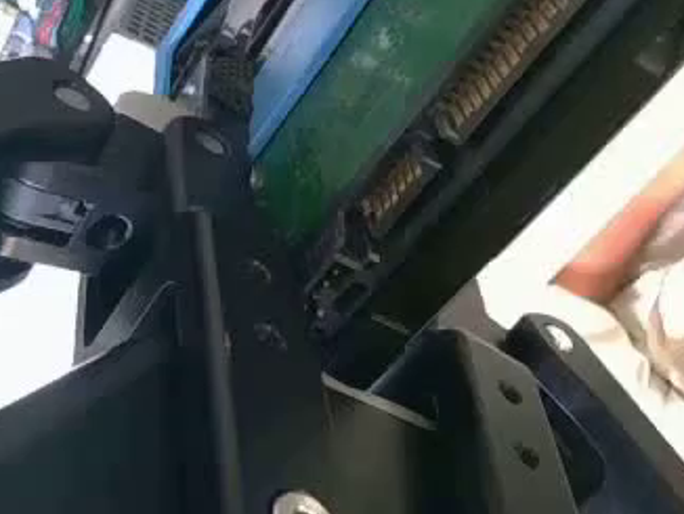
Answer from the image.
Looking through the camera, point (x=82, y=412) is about 72mm away.
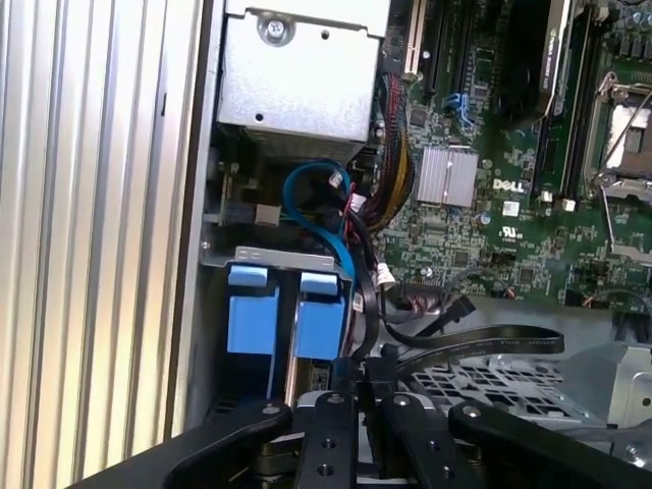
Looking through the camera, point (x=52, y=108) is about 307mm away.
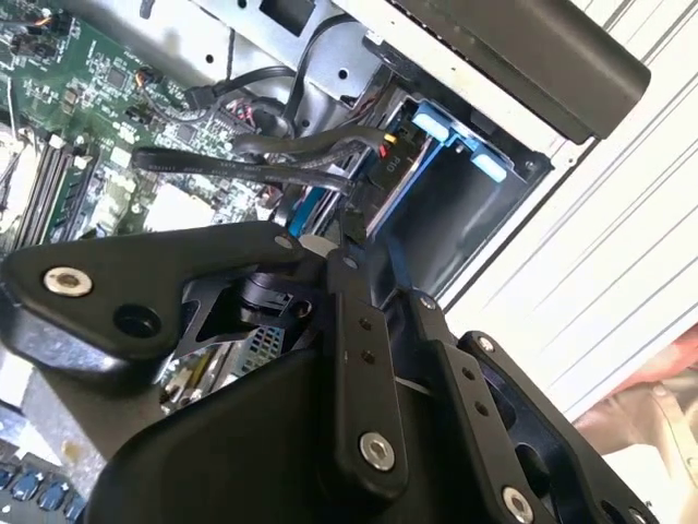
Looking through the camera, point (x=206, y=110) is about 320mm away.
